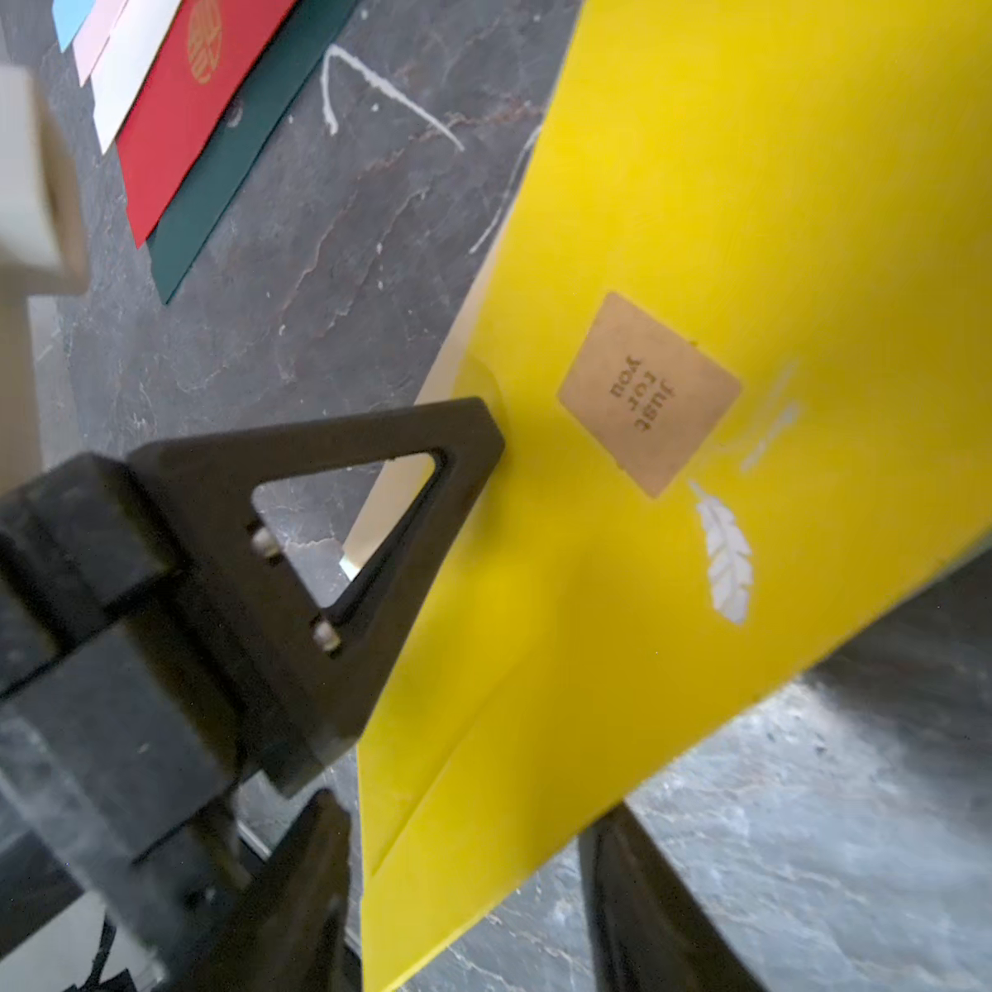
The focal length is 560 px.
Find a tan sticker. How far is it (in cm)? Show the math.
Pixel: (646, 394)
Opposite edges: (580, 350), (701, 443)
Span in pixels = sqrt((701 - 580)**2 + (443 - 350)**2) = 153 px
Physical span ~ 3.1 cm
Depth = focal length * physical span / span in pixels = 560 * 3.1 / 153 = 11.3 cm
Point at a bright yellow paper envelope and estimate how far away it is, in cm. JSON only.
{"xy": [944, 212], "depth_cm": 7.8}
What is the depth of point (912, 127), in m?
0.08
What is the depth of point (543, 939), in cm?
17.6
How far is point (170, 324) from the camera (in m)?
0.28
